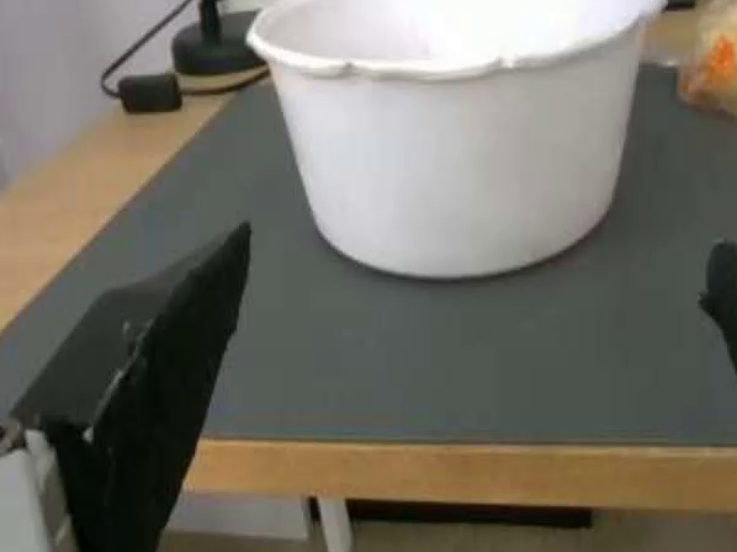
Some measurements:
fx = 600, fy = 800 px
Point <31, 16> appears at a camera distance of 922 mm.
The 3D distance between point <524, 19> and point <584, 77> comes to 168 mm.
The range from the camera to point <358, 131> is 271 mm.
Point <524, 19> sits 406 mm from the camera.
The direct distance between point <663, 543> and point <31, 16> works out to 1229 mm.
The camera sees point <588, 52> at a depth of 245 mm.
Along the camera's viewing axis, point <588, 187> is 292 mm out.
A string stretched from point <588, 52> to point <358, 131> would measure 104 mm.
